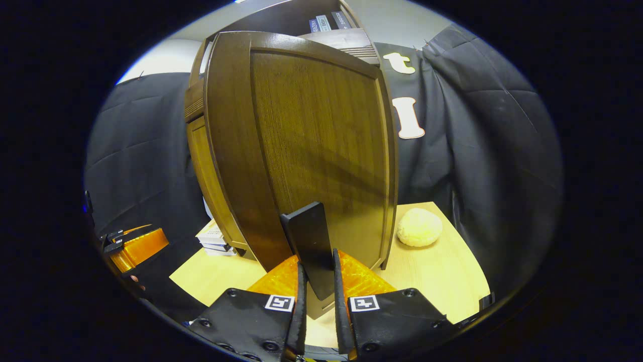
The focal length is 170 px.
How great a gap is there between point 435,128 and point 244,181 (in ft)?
2.02

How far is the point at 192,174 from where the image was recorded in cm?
42.2

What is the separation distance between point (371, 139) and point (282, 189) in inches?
4.14

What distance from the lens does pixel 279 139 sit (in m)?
0.09

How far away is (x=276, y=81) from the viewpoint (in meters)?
0.08

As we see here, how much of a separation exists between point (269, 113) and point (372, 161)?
113 mm

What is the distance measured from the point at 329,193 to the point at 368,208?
64 millimetres

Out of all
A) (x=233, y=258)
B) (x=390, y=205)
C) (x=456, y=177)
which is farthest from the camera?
(x=456, y=177)

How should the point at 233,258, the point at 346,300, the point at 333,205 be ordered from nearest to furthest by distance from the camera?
the point at 346,300, the point at 333,205, the point at 233,258

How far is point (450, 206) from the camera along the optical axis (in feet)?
1.45

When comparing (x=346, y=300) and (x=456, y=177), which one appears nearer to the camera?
(x=346, y=300)

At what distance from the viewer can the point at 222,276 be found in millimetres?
235

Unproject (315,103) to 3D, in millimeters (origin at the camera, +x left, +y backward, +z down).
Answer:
(5, -102, -66)

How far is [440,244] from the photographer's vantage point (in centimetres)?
25.4

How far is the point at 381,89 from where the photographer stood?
0.14 m

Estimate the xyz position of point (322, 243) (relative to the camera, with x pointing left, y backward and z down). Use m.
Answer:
(0.000, -0.113, 0.049)

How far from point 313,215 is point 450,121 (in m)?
0.61

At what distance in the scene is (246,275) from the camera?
244 millimetres

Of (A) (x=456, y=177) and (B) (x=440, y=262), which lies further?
(A) (x=456, y=177)

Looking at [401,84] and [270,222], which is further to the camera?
[401,84]

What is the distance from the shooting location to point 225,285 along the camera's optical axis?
0.695 feet

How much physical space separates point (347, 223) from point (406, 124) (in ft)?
1.63

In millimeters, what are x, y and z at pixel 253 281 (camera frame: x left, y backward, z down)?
(128, -230, 205)
